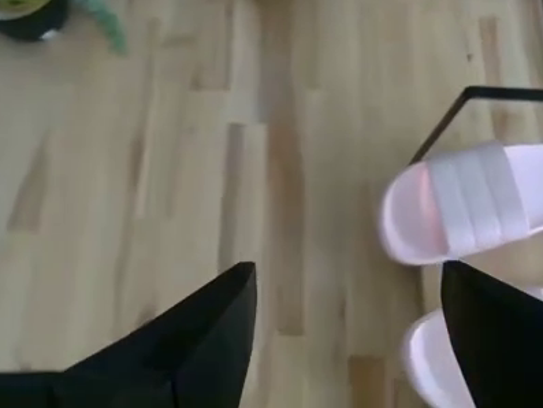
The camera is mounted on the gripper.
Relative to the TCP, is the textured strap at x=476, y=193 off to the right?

Yep

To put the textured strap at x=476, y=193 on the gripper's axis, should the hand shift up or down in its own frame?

Down

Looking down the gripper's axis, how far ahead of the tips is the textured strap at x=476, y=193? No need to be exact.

About 11 in

